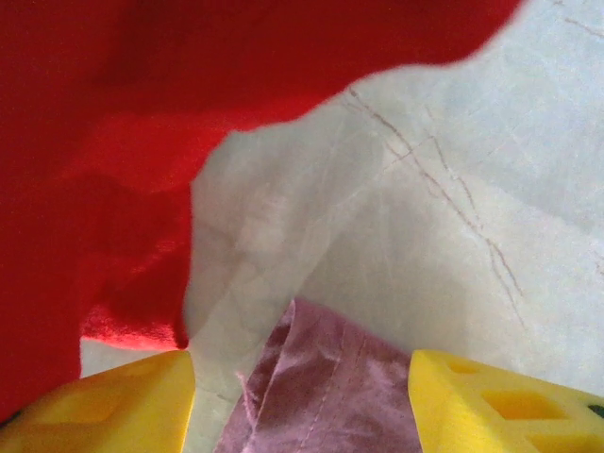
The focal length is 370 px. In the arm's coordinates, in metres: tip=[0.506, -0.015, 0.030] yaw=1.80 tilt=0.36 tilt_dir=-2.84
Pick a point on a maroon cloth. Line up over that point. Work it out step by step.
Maroon cloth: pixel (326, 387)
Spot straight below the gripper: (300, 358)
Gap right in the picture ~ 0.006 m
Gap up in the picture ~ -0.009 m
Picture right, in the arm's axes = (cos(yaw), sin(yaw)) = (cos(1.80), sin(1.80)) = (-0.227, 0.974)
Picture up, in the arm's axes = (-sin(yaw), cos(yaw)) = (-0.974, -0.227)
Move = gap right * picture right + gap up * picture up = 0.006 * (-0.227, 0.974) + (-0.009) * (-0.974, -0.227) = (0.007, 0.008) m
Goal = tip + move = (0.506, -0.015) + (0.007, 0.008) = (0.513, -0.007) m
Distance to move = sqrt(0.007**2 + 0.008**2) = 0.011 m
Lined up before moving (within 0.02 m)? 0.011 < 0.02, so yes
